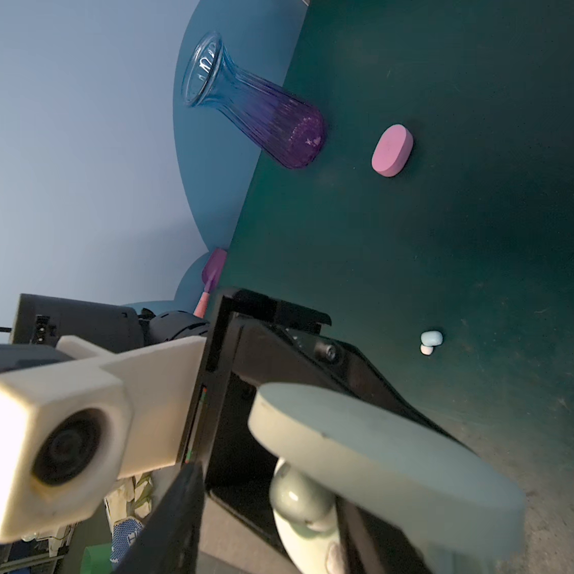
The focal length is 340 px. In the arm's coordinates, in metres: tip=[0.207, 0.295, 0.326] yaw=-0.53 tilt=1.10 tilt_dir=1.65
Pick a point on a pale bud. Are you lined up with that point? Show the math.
Pale bud: pixel (300, 495)
Where the gripper would land if it went straight down: (277, 481)
Gap right in the image ≈ 0.007 m
Gap up in the image ≈ -0.002 m
Image right, in the arm's axes = (cos(yaw), sin(yaw)) = (cos(-0.53), sin(-0.53)) = (0.863, -0.506)
Image up, in the arm's axes = (-sin(yaw), cos(yaw)) = (0.506, 0.863)
Move = gap right × image right + gap up × image up = 0.007 × (0.863, -0.506) + (-0.002) × (0.506, 0.863) = (0.005, -0.005) m
New position = tip + move = (0.207, 0.295) + (0.005, -0.005) = (0.212, 0.290) m
Length of the move = √(0.005² + (-0.005)²) = 0.007 m
Lined up (within 0.02 m)? 0.007 < 0.02, so yes
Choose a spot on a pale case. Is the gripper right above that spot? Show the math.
Pale case: pixel (384, 461)
Where the gripper would land if it went straight down: (277, 481)
Gap right in the image ≈ 0.041 m
Gap up in the image ≈ 0.009 m
Image right, in the arm's axes = (cos(yaw), sin(yaw)) = (cos(-0.53), sin(-0.53)) = (0.863, -0.506)
Image up, in the arm's axes = (-sin(yaw), cos(yaw)) = (0.506, 0.863)
Move = gap right × image right + gap up × image up = 0.041 × (0.863, -0.506) + 0.009 × (0.506, 0.863) = (0.040, -0.013) m
New position = tip + move = (0.207, 0.295) + (0.040, -0.013) = (0.247, 0.282) m
Length of the move = √(0.040² + (-0.013)²) = 0.042 m
Lined up (within 0.02 m)? 0.042 ≥ 0.02, so no
